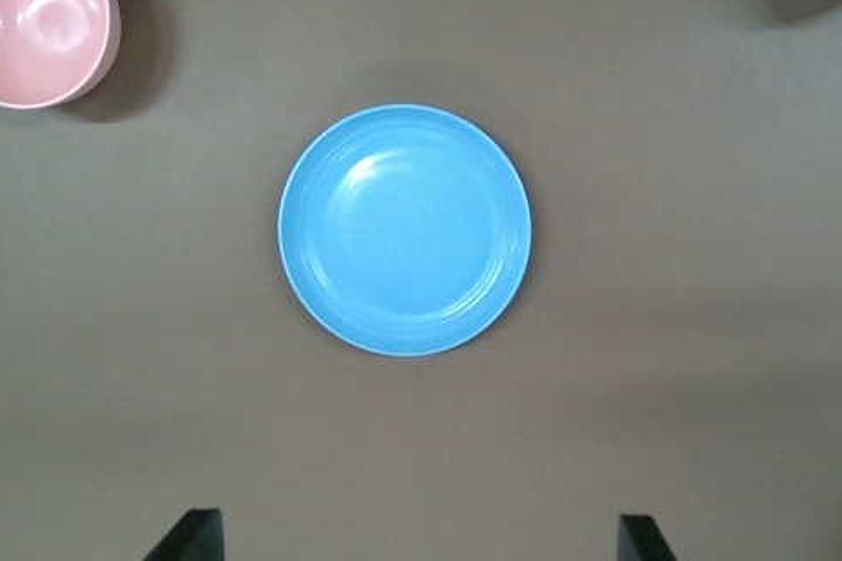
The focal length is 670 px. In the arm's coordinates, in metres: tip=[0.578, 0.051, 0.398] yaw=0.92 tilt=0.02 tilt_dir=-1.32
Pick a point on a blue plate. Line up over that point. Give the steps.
Blue plate: at (403, 217)
Going straight down, the gripper lands at: (459, 295)
Gap right in the picture ≈ -0.044 m
Gap up in the picture ≈ 0.064 m
Picture right, in the arm's axes = (cos(yaw), sin(yaw)) = (cos(0.92), sin(0.92)) = (0.606, 0.796)
Picture up, in the arm's axes = (-sin(yaw), cos(yaw)) = (-0.796, 0.606)
Move = gap right * picture right + gap up * picture up = -0.044 * (0.606, 0.796) + 0.064 * (-0.796, 0.606) = (-0.078, 0.004) m
New position = tip + move = (0.578, 0.051) + (-0.078, 0.004) = (0.500, 0.055) m
Distance to move = sqrt((-0.078)^2 + 0.004^2) = 0.078 m
Lined up already (within 0.02 m)? 0.078 >= 0.02, so no
